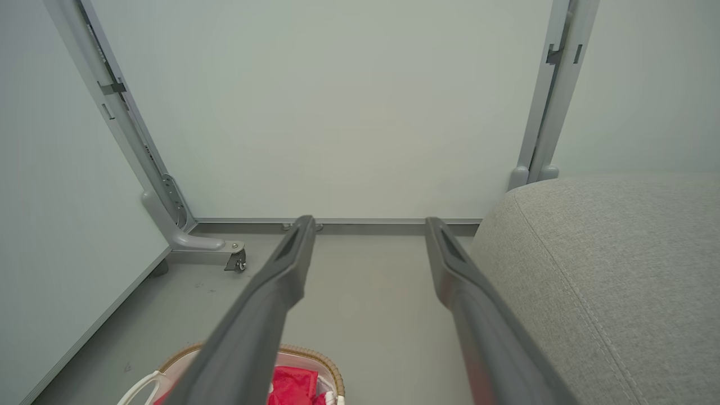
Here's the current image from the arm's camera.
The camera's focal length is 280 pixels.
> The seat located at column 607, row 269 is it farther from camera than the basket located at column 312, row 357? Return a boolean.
false
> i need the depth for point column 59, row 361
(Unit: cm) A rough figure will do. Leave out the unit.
49
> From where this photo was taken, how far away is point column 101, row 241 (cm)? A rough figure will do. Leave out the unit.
58
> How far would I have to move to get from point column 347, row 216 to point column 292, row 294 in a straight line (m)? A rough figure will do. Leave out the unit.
0.73
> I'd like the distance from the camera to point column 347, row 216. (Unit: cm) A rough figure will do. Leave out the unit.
81
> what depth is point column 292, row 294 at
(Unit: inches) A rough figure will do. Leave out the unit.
3
